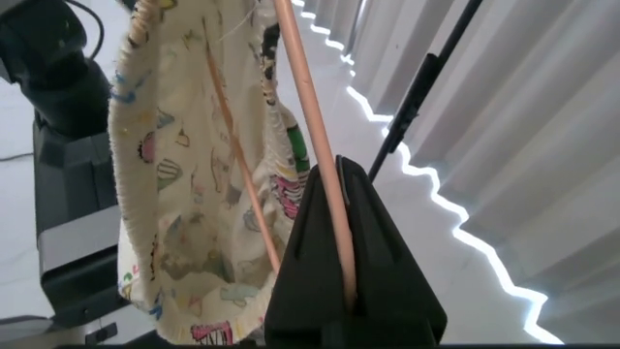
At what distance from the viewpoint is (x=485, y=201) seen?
3.804ft

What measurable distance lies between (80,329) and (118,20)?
1861 mm

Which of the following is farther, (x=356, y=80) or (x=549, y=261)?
(x=356, y=80)

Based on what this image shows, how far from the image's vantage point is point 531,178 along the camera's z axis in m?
1.008

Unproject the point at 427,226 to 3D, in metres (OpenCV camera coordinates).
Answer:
(0.487, 0.210, 1.291)

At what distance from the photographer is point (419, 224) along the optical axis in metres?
1.296

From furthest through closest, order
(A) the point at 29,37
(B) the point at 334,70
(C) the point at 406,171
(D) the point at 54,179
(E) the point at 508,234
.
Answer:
(B) the point at 334,70 → (C) the point at 406,171 → (E) the point at 508,234 → (D) the point at 54,179 → (A) the point at 29,37

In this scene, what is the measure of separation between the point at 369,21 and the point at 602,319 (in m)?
1.410

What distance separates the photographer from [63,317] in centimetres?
31.0

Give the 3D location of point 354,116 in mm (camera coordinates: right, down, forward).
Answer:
(231, -304, 1626)

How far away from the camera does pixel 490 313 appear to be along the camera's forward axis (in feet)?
3.603

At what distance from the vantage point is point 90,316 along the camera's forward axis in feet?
1.016

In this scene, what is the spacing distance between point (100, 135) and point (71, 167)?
0.051 m

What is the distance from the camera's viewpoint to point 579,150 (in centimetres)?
87.3

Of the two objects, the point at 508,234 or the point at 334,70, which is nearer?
the point at 508,234

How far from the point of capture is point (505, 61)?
1011mm

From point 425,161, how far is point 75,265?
4.408 feet

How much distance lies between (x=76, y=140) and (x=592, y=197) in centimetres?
119.4

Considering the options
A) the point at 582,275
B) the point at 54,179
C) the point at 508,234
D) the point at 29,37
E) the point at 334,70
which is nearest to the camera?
the point at 29,37

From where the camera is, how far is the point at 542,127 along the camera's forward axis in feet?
3.153

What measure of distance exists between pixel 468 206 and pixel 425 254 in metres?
0.263

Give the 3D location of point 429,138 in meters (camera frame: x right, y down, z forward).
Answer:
(0.507, -0.158, 1.321)

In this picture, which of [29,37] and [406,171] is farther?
[406,171]
